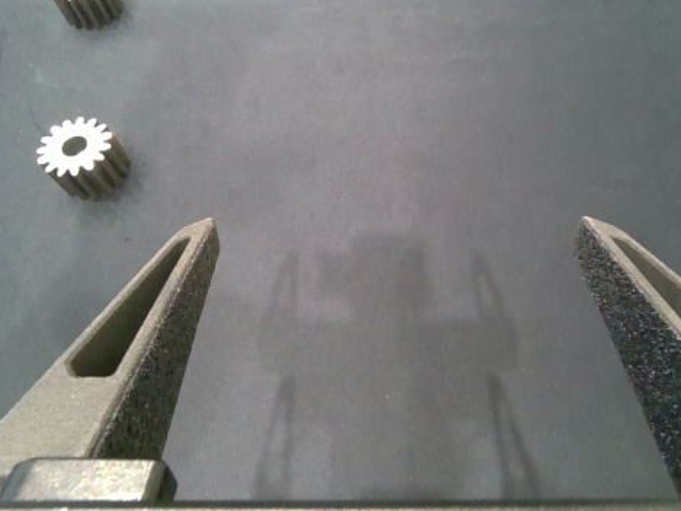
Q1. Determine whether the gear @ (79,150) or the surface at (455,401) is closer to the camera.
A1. The surface at (455,401)

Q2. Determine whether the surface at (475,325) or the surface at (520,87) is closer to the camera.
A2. The surface at (475,325)

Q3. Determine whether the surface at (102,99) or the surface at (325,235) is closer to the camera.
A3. The surface at (325,235)

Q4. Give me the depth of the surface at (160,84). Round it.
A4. 32 cm

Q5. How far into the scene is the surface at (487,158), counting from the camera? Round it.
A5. 28 cm

